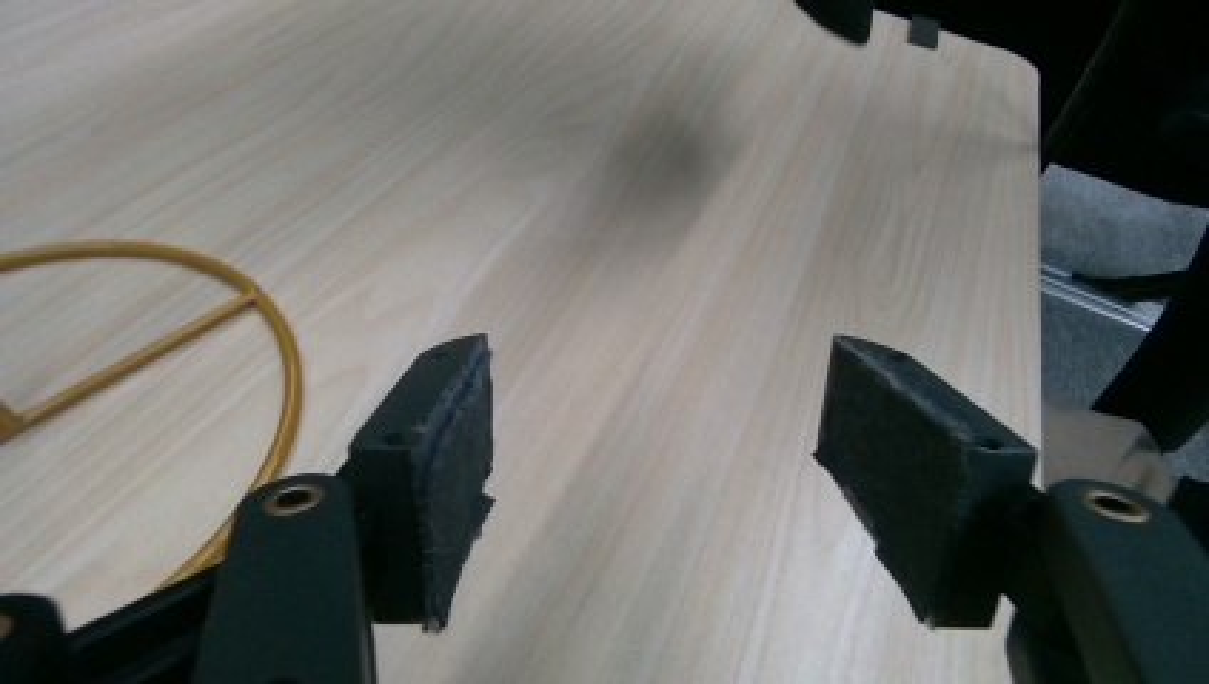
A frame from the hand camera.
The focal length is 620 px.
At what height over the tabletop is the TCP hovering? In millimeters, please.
97

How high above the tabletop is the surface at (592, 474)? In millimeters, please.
0

